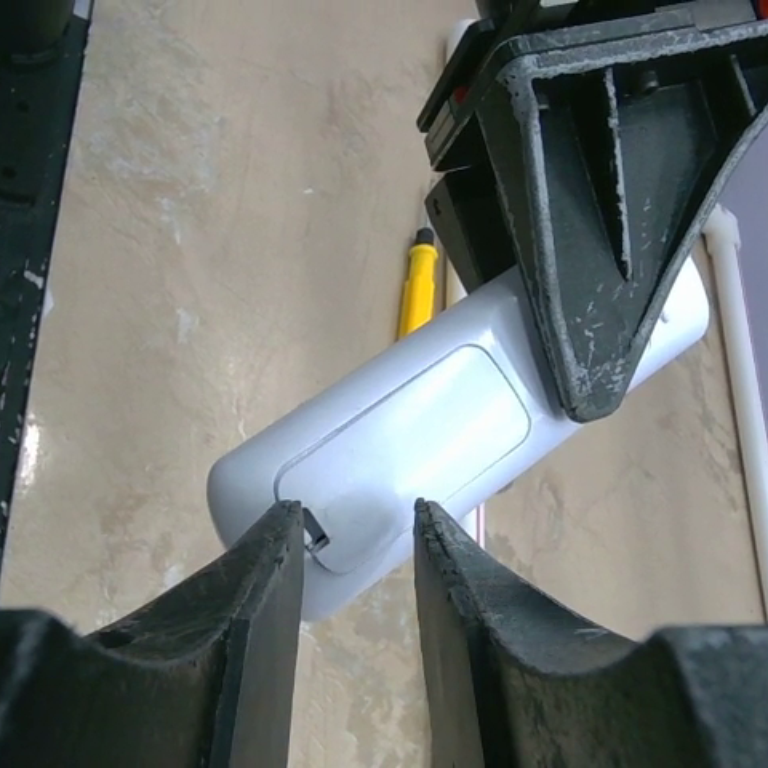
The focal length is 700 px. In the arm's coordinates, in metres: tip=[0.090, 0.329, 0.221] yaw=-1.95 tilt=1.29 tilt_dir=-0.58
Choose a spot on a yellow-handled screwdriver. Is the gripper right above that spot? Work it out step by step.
Yellow-handled screwdriver: at (420, 284)
Going straight down, the gripper lands at: (350, 520)
Error right in the picture ≈ 0.167 m
Error up in the picture ≈ 0.214 m
Picture right, in the arm's axes = (cos(yaw), sin(yaw)) = (cos(-1.95), sin(-1.95)) = (-0.370, -0.929)
Picture up, in the arm's axes = (-sin(yaw), cos(yaw)) = (0.929, -0.370)
Move = error right × picture right + error up × picture up = 0.167 × (-0.370, -0.929) + 0.214 × (0.929, -0.370) = (0.137, -0.234) m
Goal = tip + move = (0.090, 0.329) + (0.137, -0.234) = (0.227, 0.095) m
Distance to move = √(0.137² + (-0.234)²) = 0.271 m
Lined up (within 0.02 m)? 0.271 ≥ 0.02, so no
